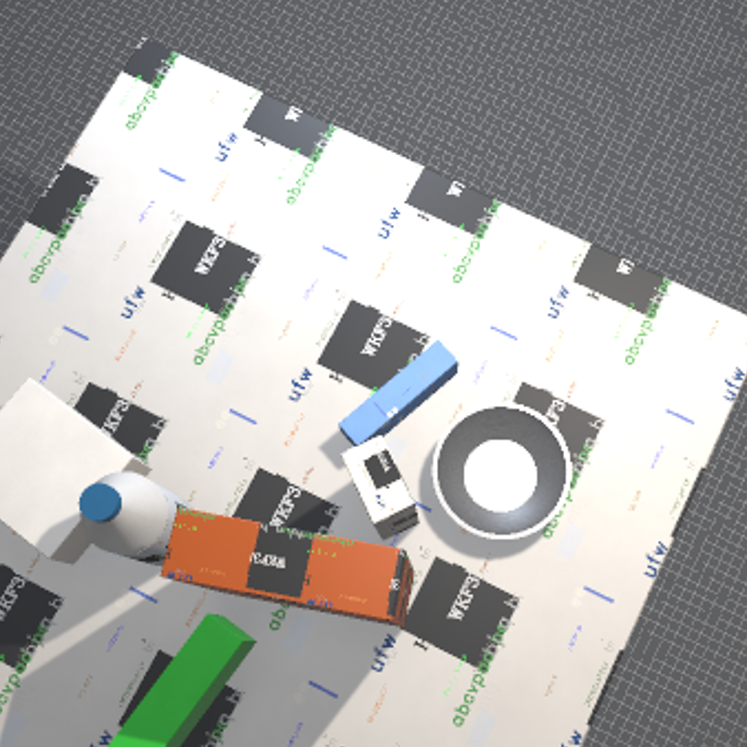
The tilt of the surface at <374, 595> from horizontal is 0 deg.
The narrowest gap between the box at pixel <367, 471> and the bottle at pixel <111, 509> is 0.156 m.
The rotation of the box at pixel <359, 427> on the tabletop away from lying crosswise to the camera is 40 deg.
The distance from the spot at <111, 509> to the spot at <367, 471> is 0.209 m.
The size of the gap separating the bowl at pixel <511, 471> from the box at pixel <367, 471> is 0.025 m.
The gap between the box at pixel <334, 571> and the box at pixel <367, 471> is 0.024 m.
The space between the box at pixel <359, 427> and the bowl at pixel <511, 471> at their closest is 0.039 m.
